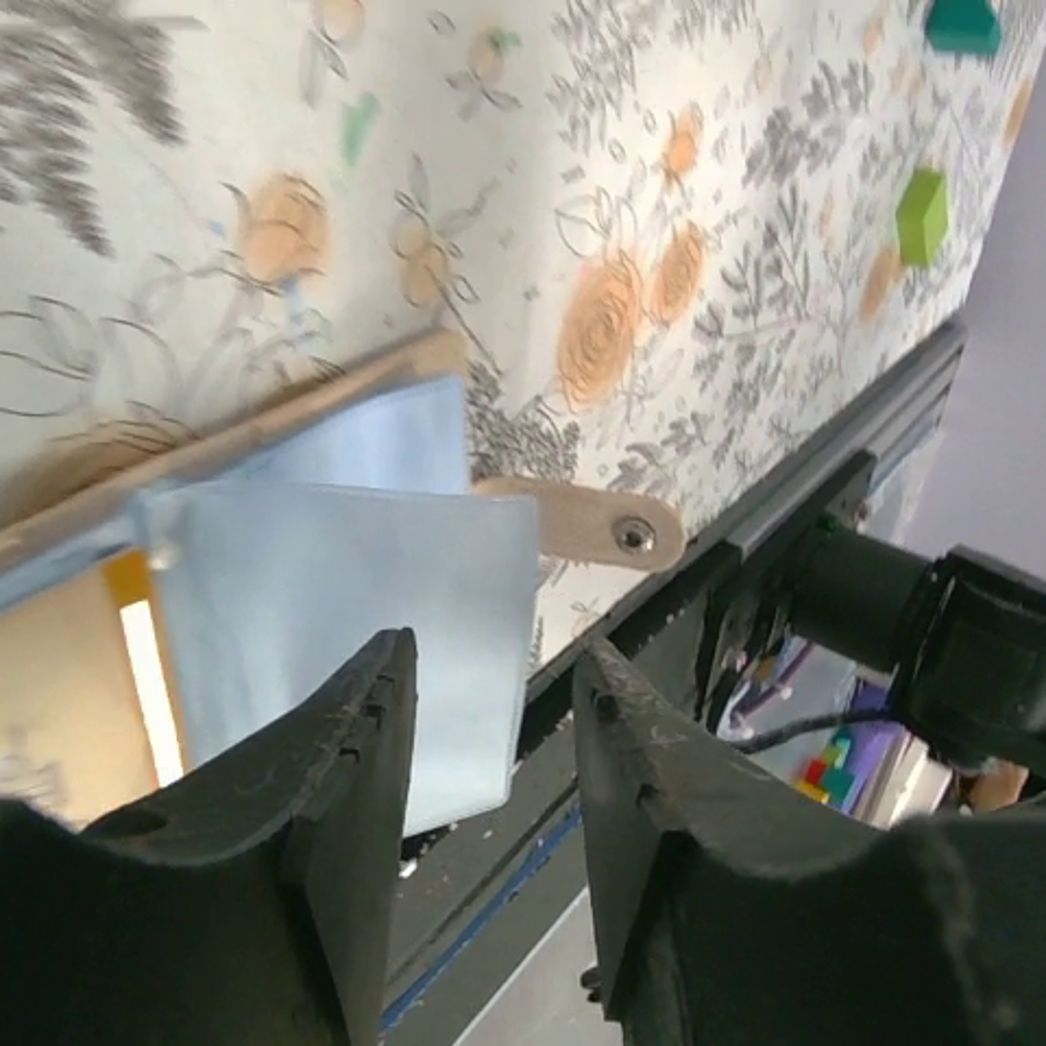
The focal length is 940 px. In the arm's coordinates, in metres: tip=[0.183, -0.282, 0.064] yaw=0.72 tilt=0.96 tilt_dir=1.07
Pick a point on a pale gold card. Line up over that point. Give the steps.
Pale gold card: at (1, 718)
Spot straight below the gripper: (436, 624)
Gap right in the picture ~ -0.054 m
Gap up in the picture ~ -0.001 m
Picture right, in the arm's axes = (cos(yaw), sin(yaw)) = (cos(0.72), sin(0.72)) = (0.752, 0.659)
Picture up, in the arm's axes = (-sin(yaw), cos(yaw)) = (-0.659, 0.752)
Move = gap right * picture right + gap up * picture up = -0.054 * (0.752, 0.659) + (-0.001) * (-0.659, 0.752) = (-0.040, -0.036) m
Target = tip + move = (0.183, -0.282) + (-0.040, -0.036) = (0.143, -0.318) m
Distance to move = sqrt((-0.040)**2 + (-0.036)**2) = 0.054 m
Lined up already (within 0.02 m)? 0.054 >= 0.02, so no
